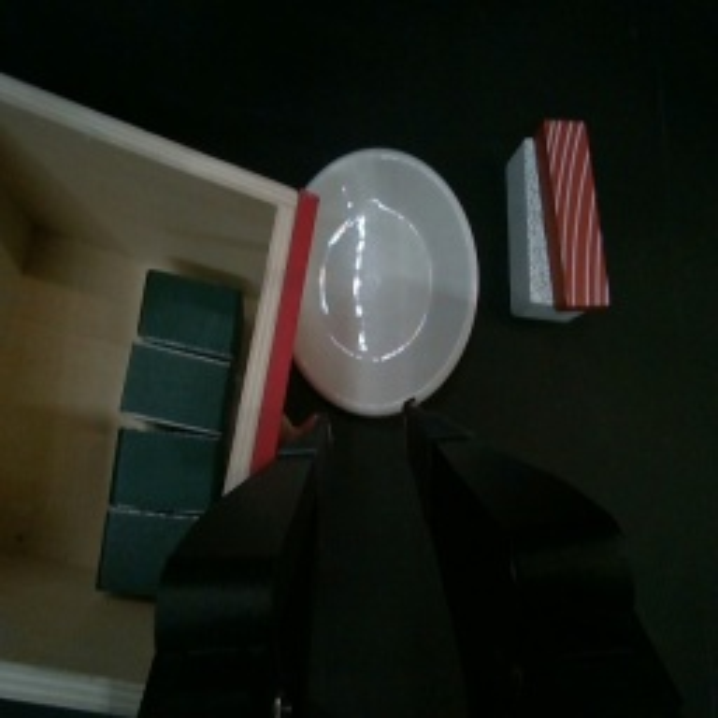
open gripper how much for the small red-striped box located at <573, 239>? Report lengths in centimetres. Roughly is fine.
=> That'd be about 3 centimetres.
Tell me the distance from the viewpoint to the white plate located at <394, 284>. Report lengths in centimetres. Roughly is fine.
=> Around 24 centimetres.
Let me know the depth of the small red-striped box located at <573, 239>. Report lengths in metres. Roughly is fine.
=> Maybe 0.22 metres.
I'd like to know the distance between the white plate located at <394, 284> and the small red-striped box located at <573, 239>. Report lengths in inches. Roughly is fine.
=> Just about 4 inches.
